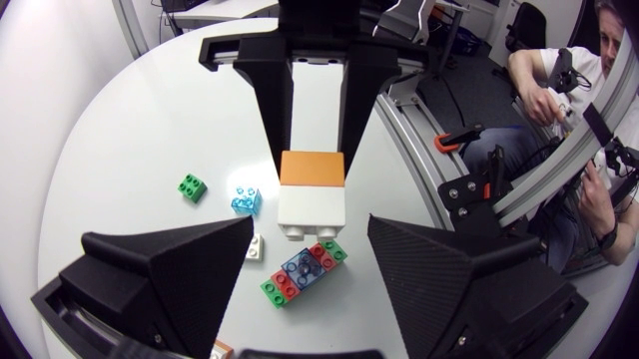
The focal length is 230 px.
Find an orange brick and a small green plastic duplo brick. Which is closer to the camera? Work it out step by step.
Orange brick: at (312, 169), depth ≈ 11.2 cm
Small green plastic duplo brick: at (192, 187), depth ≈ 29.3 cm
Depths: 11.2 < 29.3
Closer: orange brick
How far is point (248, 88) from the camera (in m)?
0.44
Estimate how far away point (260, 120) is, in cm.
38.9
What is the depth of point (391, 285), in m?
0.07
